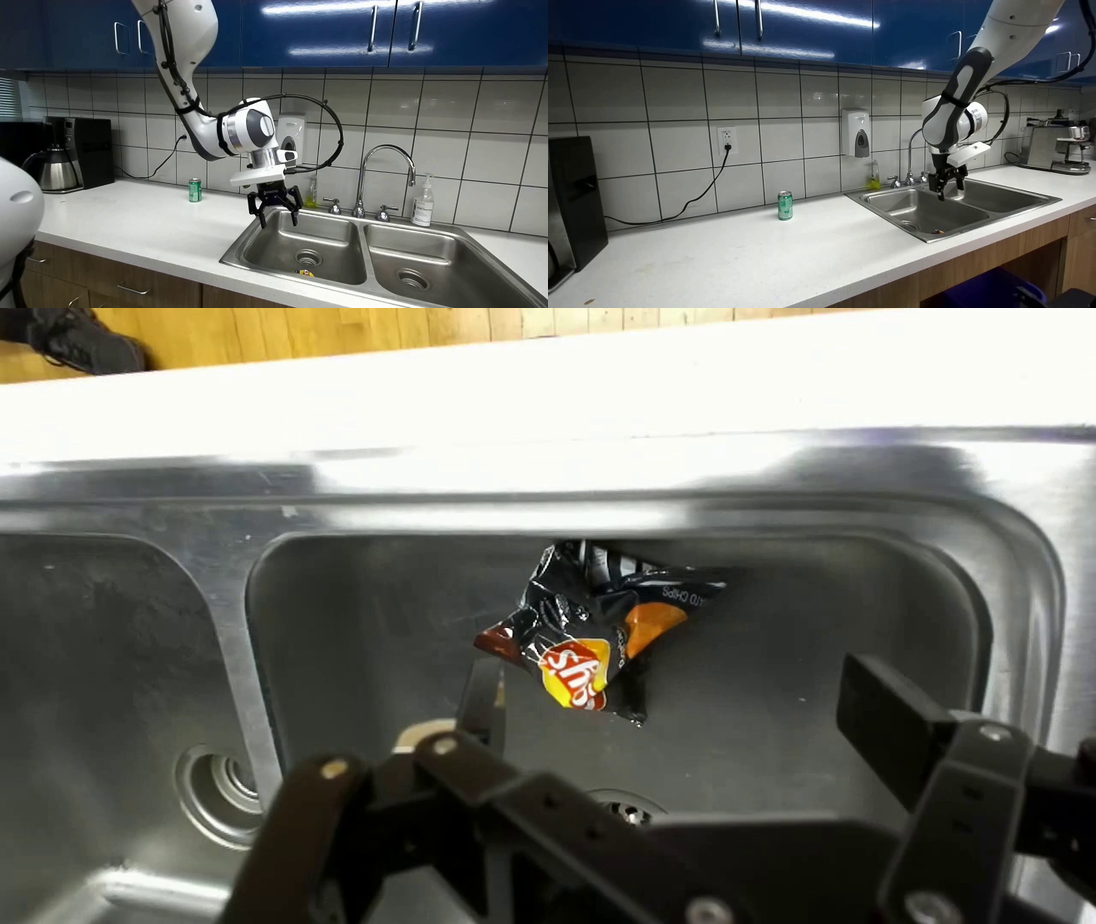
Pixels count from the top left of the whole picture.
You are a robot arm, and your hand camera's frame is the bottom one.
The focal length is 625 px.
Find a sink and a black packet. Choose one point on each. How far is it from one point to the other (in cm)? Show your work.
Sink: pixel (771, 519), depth ~ 25.2 cm
Black packet: pixel (592, 625), depth ~ 38.4 cm
Offset in the image plane ~ 7.9 cm
Depth offset = 38.4 - 25.2 = 13.2 cm
Distance = sqrt(offset in the image plane**2 + depth offset**2) = sqrt(7.9**2 + 13.2**2) = 15.4 cm
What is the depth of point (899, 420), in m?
0.23
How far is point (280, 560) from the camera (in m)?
0.34
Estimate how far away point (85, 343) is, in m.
1.39
